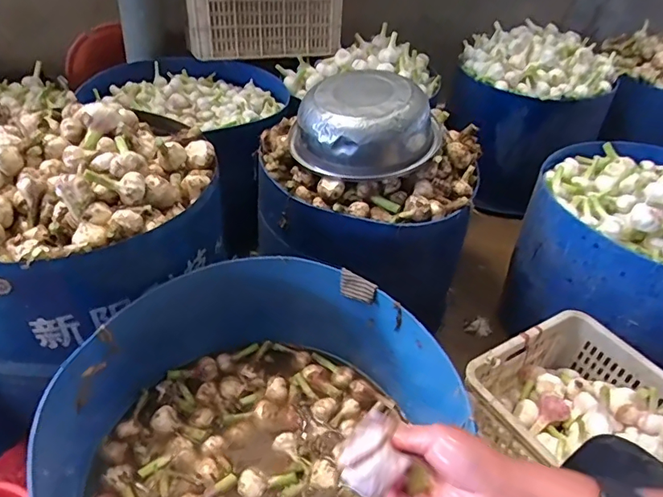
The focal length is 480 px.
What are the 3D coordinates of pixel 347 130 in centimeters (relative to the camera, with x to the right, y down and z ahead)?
(3.4, -25.1, 103.1)

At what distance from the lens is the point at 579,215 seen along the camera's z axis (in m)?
1.143

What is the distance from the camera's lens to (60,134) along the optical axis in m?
0.957

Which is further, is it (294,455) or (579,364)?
(579,364)

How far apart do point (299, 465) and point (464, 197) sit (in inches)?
26.77

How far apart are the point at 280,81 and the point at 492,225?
956mm

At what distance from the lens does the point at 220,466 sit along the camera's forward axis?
2.716 ft

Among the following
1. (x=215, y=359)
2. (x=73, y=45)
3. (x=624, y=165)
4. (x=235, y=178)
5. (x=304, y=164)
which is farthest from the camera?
(x=73, y=45)

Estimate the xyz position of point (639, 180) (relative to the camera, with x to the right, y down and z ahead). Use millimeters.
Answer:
(763, -169, 1231)

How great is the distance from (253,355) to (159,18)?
1416 millimetres

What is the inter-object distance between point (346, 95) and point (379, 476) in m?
0.854

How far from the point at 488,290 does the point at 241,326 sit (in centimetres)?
96.9

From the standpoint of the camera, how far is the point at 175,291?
89.2cm

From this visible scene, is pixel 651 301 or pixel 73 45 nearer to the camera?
pixel 651 301

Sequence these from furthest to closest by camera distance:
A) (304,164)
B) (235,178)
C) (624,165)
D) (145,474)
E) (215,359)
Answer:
(235,178), (624,165), (304,164), (215,359), (145,474)

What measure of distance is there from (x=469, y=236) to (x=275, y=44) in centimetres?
98.8

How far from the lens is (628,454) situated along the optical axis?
2.028 ft

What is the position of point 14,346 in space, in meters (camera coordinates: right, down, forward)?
(-0.547, 0.168, 0.812)

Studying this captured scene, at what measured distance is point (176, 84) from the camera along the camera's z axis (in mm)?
1708

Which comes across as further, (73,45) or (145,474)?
(73,45)

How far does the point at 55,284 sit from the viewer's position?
743 mm

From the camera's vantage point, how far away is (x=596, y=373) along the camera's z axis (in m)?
1.114

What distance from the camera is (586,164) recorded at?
133.9 centimetres
